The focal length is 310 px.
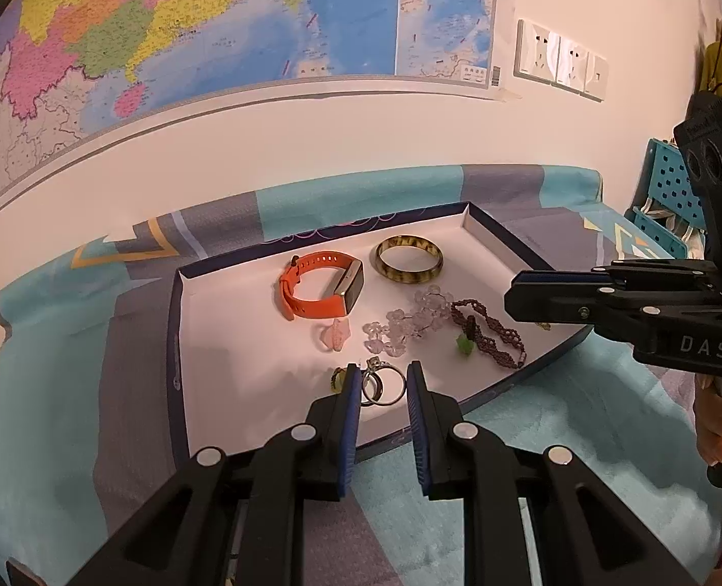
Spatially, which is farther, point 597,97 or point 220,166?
point 597,97

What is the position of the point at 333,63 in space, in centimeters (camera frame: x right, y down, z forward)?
(-3.2, -23.0, 25.2)

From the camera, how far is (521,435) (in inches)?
6.34

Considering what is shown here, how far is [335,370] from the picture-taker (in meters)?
0.191

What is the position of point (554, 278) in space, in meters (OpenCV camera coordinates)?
(0.089, -0.007, 0.124)

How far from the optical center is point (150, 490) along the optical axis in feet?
0.420

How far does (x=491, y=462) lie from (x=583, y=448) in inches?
5.98

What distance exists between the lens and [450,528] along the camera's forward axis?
0.125 metres

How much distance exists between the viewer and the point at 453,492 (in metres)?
0.066

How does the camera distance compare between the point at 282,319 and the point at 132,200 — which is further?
the point at 132,200

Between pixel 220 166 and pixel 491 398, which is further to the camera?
pixel 220 166

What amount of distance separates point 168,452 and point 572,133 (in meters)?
0.664

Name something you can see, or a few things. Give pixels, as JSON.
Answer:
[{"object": "map", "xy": [201, 41]}, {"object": "teal perforated rack", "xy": [674, 194]}, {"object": "clear bead bracelet", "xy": [405, 321]}, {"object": "silver ring", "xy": [373, 363]}, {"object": "purple beaded bracelet", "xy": [491, 339]}, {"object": "orange smartwatch", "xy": [318, 290]}]

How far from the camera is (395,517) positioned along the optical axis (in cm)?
13.2

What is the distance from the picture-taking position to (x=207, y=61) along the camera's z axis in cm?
20.7

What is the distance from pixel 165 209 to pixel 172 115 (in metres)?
0.102

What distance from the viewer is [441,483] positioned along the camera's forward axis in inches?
2.56

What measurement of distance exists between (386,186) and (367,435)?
271 millimetres
